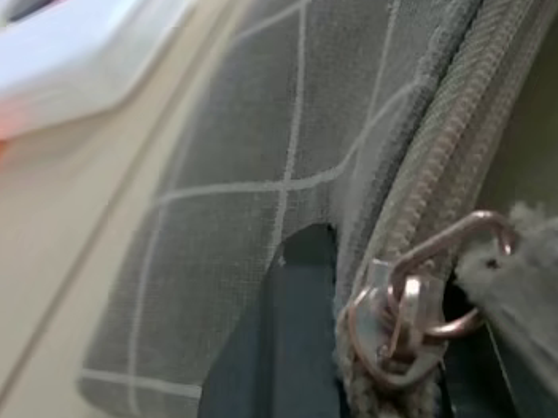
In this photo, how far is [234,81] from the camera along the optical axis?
0.145 m

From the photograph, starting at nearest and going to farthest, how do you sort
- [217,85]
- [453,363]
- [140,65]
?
[453,363]
[217,85]
[140,65]

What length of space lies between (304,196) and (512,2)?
0.048 m

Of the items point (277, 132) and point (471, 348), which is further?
point (277, 132)

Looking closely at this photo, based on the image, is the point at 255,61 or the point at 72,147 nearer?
the point at 255,61

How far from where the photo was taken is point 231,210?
0.128 meters

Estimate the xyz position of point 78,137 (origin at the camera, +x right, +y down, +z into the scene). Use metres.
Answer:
(-0.092, -0.033, 0.293)

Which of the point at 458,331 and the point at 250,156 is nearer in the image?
the point at 458,331

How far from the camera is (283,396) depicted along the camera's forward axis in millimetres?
60

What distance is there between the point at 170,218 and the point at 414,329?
8.9 centimetres

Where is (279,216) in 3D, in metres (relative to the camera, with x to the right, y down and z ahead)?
(0.000, 0.002, 0.117)

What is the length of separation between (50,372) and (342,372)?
151 mm

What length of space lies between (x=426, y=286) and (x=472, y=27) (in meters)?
0.037

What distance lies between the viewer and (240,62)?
5.77 inches

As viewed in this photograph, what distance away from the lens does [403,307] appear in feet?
0.211

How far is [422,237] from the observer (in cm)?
7.0

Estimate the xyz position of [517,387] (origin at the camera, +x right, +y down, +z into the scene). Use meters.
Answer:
(0.023, 0.018, 0.060)

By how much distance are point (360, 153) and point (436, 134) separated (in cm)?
1.8

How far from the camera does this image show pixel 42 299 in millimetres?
219

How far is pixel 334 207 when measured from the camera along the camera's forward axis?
0.317ft

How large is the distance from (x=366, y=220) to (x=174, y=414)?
7.1 centimetres

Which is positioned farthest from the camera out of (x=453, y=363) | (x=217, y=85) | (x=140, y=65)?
(x=140, y=65)

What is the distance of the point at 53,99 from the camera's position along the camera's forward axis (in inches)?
11.57
